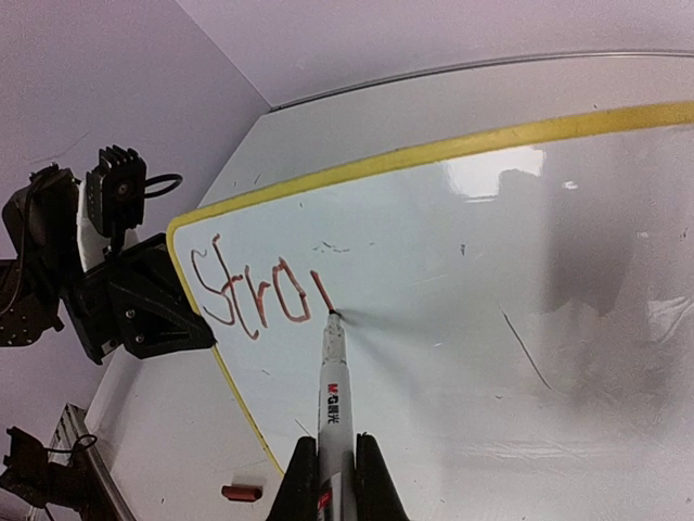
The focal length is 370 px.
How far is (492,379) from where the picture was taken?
0.125m

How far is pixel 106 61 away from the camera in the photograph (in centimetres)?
51.5

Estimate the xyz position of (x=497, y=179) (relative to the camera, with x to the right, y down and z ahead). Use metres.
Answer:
(0.044, -0.023, 0.096)

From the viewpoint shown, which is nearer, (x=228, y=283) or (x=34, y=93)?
(x=228, y=283)

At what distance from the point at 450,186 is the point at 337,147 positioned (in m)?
0.435

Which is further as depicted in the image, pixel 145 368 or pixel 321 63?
pixel 321 63

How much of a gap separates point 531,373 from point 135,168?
23.3 cm

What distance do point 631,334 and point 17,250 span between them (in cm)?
38.3

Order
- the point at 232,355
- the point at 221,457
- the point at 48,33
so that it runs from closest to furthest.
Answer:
the point at 232,355
the point at 221,457
the point at 48,33

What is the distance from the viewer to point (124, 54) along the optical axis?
53.6cm

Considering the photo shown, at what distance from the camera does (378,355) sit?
148 millimetres

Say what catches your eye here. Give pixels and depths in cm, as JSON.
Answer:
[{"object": "white marker", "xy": [332, 402], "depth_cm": 10.1}]

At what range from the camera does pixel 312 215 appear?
5.32 inches

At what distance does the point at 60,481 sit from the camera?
0.350 metres

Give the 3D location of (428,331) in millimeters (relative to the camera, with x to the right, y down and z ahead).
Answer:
(32, 25, 130)

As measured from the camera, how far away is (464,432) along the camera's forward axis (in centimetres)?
14.4

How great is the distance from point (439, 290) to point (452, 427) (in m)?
0.068

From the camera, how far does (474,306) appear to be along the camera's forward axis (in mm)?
117
